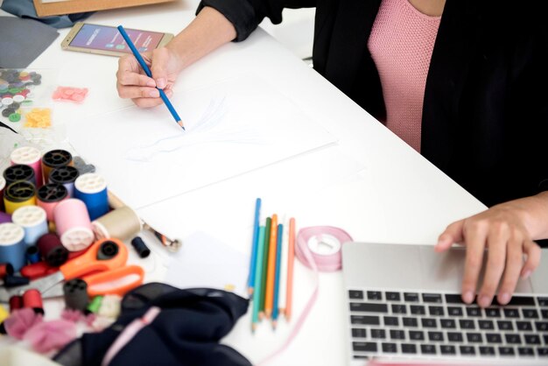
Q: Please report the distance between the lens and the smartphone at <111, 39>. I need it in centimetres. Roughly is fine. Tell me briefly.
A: Maybe 147 centimetres.
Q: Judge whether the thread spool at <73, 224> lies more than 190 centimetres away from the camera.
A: nope
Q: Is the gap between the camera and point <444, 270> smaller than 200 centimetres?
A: yep
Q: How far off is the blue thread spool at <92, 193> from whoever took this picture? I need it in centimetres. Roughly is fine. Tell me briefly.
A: The blue thread spool at <92, 193> sits about 105 centimetres away.
